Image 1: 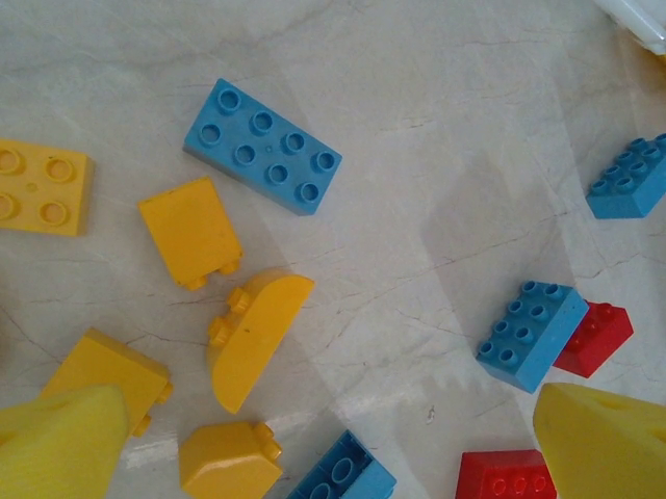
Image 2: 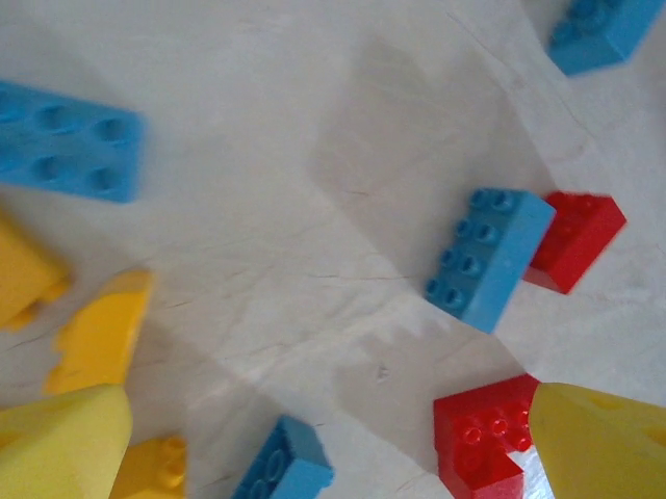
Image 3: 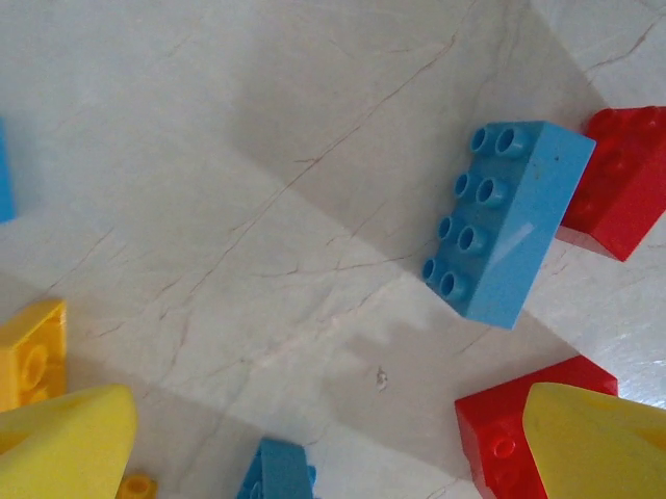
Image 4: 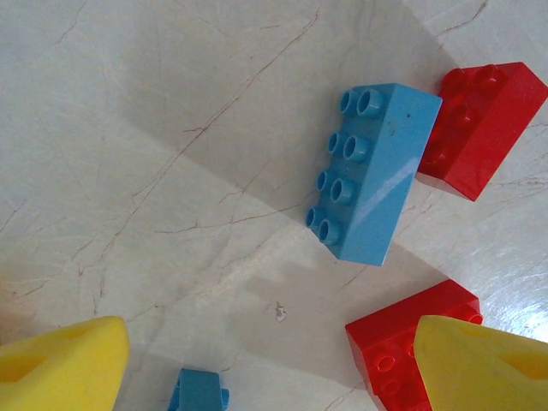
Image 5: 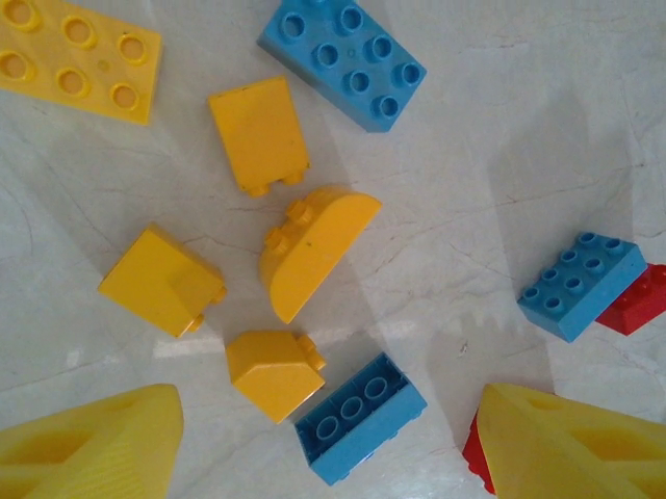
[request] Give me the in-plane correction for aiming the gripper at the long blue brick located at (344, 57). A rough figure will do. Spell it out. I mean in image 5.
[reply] One centimetre to the right / seven centimetres up.
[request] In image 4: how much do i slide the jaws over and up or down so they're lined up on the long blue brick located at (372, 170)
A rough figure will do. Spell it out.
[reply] Three centimetres to the right / three centimetres up.
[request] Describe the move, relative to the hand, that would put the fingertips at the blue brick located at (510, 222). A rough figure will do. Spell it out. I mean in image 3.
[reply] Five centimetres to the right / three centimetres up / five centimetres forward.
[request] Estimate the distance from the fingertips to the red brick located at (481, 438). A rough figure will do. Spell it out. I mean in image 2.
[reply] Fifteen centimetres.
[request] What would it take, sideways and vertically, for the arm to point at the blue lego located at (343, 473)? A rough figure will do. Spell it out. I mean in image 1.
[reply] One centimetre to the right / twelve centimetres down.
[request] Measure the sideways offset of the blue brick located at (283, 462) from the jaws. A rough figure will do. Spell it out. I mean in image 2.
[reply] Two centimetres to the left.
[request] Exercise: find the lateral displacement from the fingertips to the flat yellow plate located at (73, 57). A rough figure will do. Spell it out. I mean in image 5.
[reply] Eight centimetres to the left.
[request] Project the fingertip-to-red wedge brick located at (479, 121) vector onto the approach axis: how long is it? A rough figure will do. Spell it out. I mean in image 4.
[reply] Five centimetres.
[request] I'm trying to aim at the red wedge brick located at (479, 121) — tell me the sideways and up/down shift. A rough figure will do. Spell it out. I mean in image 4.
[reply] Seven centimetres to the right / five centimetres up.
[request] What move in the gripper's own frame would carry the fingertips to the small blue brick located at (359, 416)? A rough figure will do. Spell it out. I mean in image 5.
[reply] Two centimetres to the right / nine centimetres down / eight centimetres forward.
